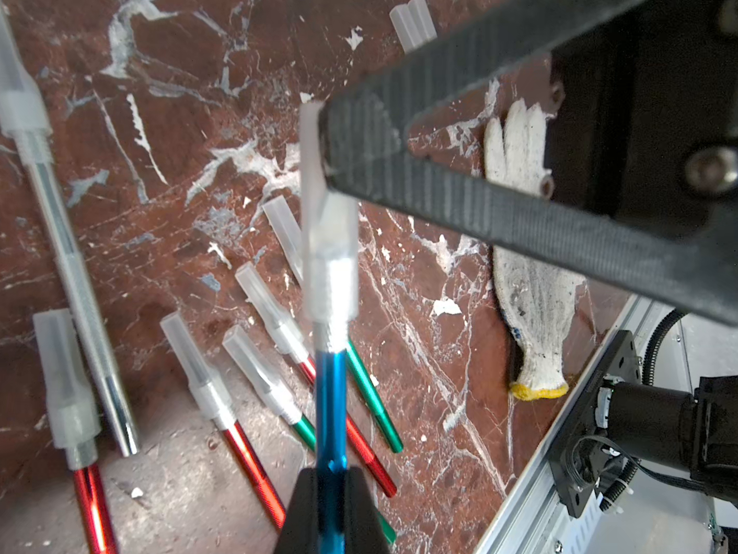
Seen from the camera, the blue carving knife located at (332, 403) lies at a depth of 8.0 centimeters.
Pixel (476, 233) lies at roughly 6.4 centimeters from the camera.
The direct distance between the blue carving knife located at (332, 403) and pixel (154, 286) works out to 8.9 centimeters.
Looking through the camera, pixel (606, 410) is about 34.9 centimeters away.
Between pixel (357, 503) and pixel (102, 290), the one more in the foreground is pixel (357, 503).
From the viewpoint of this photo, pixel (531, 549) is 29.0 centimeters away.
